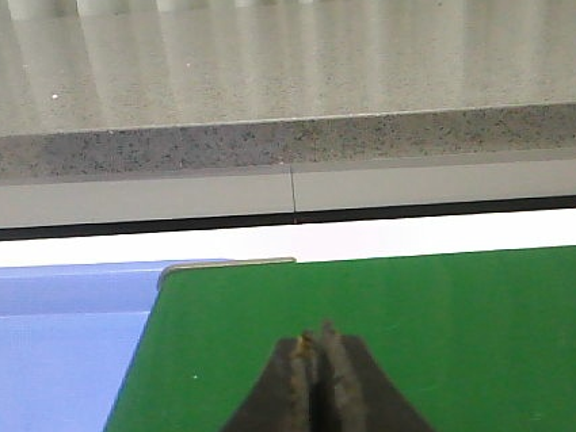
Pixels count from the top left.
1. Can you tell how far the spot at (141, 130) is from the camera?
~554 millimetres
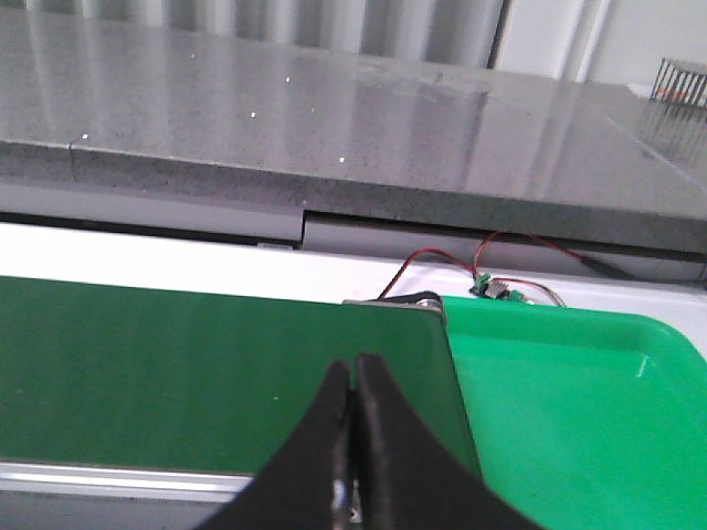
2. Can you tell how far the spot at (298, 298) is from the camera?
~522 millimetres
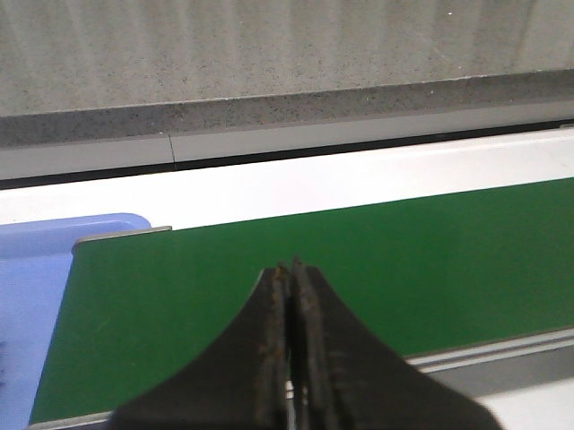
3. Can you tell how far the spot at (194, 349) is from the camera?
~285 millimetres
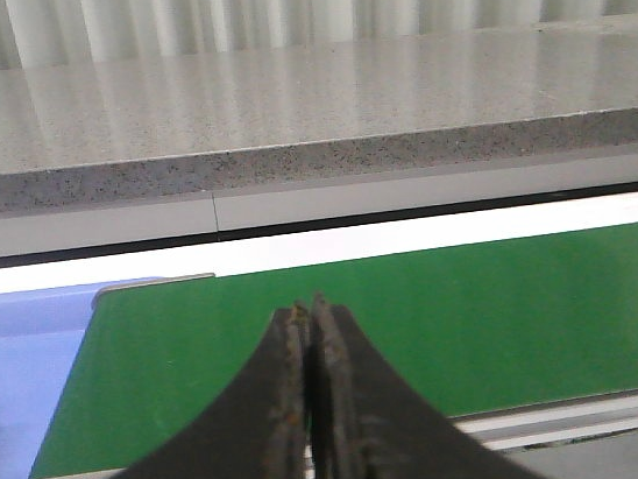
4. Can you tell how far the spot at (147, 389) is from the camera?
~294 millimetres
